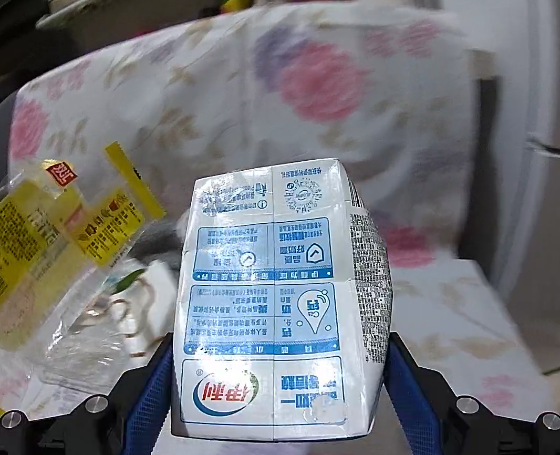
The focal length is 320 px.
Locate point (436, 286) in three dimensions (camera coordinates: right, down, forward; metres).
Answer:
(0.186, 0.067, 0.349)

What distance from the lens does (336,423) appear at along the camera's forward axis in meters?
0.082

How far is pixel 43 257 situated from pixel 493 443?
9.77 inches

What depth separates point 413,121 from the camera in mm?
371

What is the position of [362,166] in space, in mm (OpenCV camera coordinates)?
(105, -80, 404)

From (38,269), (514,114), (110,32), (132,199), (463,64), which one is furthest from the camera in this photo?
(110,32)

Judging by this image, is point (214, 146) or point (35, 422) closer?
point (35, 422)

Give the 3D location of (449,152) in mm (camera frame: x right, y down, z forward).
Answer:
(220, -102, 374)

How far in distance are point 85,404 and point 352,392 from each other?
0.254 feet

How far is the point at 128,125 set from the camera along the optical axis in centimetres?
39.5

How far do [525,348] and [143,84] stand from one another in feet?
1.813

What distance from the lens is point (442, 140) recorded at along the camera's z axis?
1.217ft

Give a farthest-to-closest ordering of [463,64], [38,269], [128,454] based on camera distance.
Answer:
[463,64]
[38,269]
[128,454]

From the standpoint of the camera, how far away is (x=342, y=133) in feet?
1.293

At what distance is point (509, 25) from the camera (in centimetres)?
34.1

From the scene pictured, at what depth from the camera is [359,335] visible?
3.79 inches

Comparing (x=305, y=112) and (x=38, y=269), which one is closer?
(x=38, y=269)

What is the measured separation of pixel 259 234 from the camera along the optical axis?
0.397 ft

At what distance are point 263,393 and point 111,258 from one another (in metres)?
0.184

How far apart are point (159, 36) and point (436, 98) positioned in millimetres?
389

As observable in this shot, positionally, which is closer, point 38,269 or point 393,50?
point 38,269

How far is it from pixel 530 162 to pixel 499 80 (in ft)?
0.519

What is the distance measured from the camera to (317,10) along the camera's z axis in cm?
36.9
